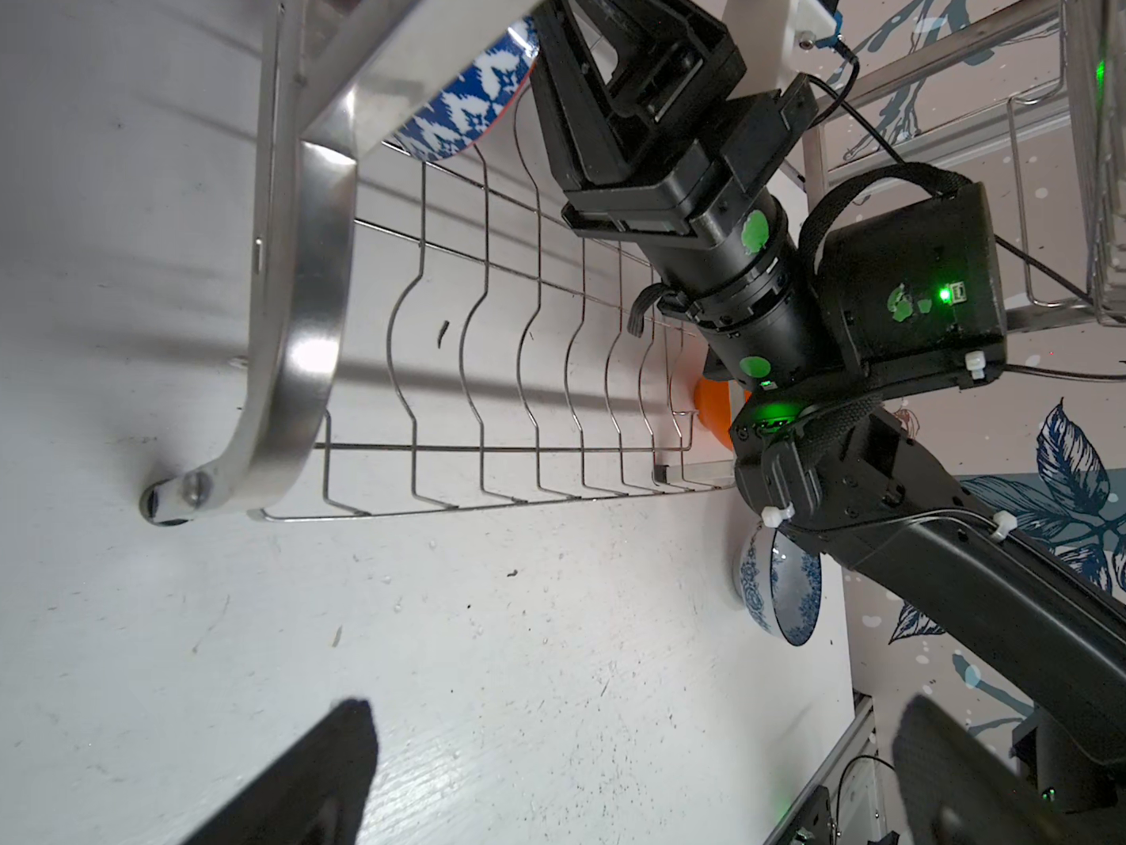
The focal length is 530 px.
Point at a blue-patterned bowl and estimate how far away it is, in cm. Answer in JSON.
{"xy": [458, 116], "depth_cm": 18.8}
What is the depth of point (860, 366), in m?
0.232
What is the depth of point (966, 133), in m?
0.712
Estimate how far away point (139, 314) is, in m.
0.196
